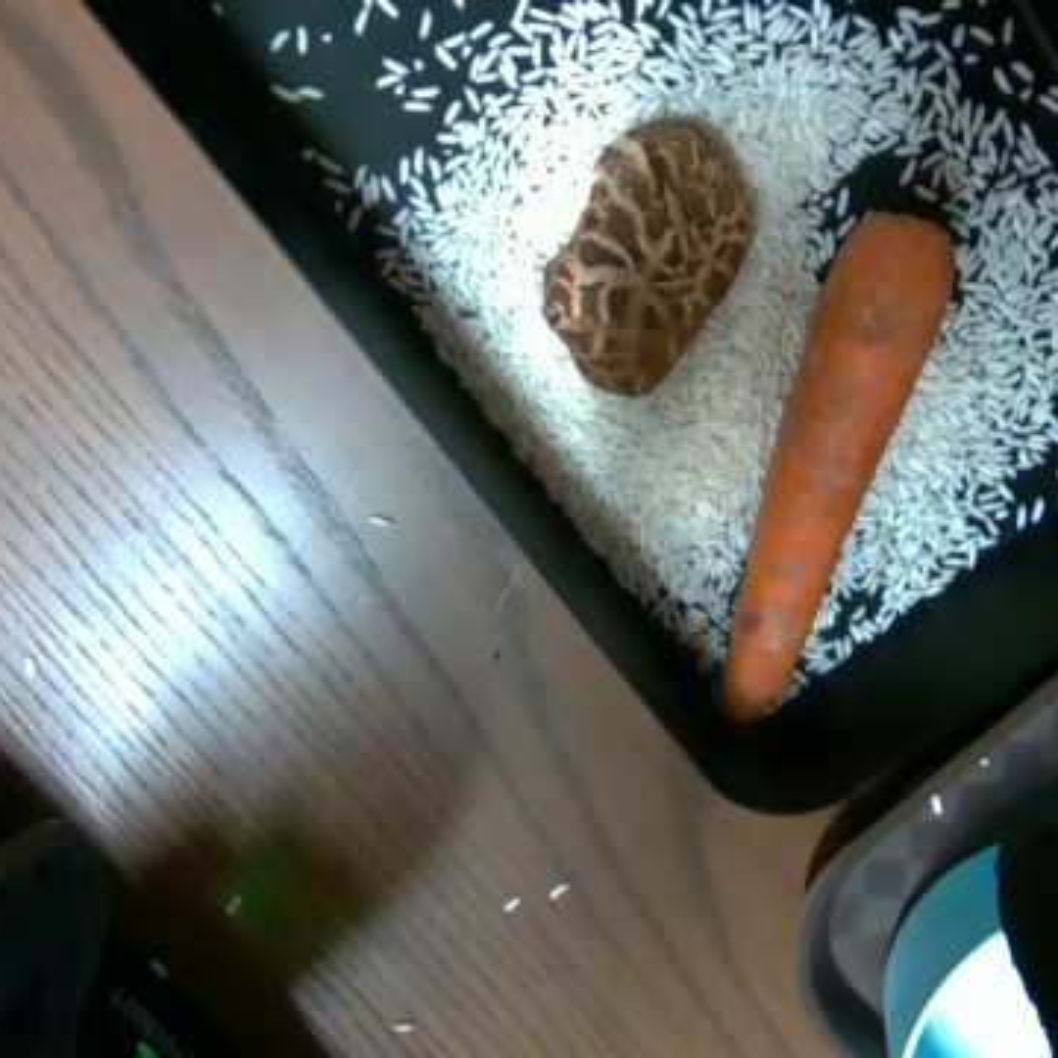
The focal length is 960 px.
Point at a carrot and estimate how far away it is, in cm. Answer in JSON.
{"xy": [889, 280], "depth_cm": 22.1}
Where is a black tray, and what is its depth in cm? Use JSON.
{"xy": [930, 686], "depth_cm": 25.9}
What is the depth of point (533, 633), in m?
0.269
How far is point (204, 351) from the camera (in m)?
0.249
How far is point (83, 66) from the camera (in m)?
0.234
